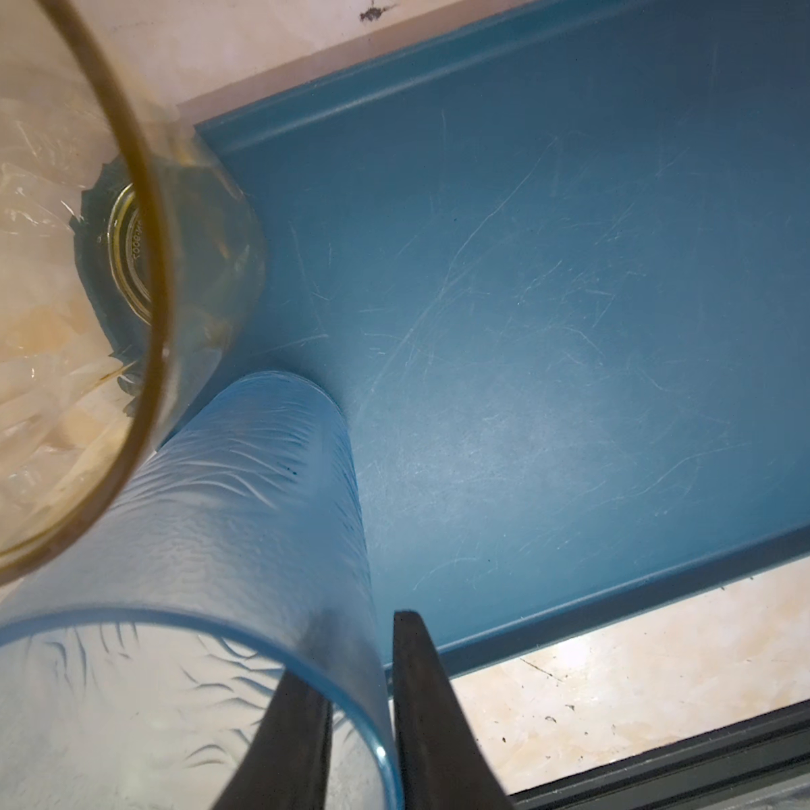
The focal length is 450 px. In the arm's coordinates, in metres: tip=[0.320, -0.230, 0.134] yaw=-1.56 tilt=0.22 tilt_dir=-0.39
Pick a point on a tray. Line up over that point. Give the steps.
Tray: pixel (633, 229)
Where the gripper would land: (335, 435)
Error right in the picture: about 0.126 m
Error up in the picture: about 0.084 m
Picture right, in the arm's axes = (cos(yaw), sin(yaw)) = (cos(-1.56), sin(-1.56)) = (0.011, -1.000)
Picture up, in the arm's axes = (-sin(yaw), cos(yaw)) = (1.000, 0.011)
Move = error right * picture right + error up * picture up = 0.126 * (0.011, -1.000) + 0.084 * (1.000, 0.011) = (0.085, -0.125) m
Goal = tip + move = (0.320, -0.230) + (0.085, -0.125) = (0.405, -0.355) m
Length of the move = sqrt(0.085^2 + (-0.125)^2) = 0.151 m
Lined up to begin with (within 0.02 m)? 0.151 >= 0.02, so no
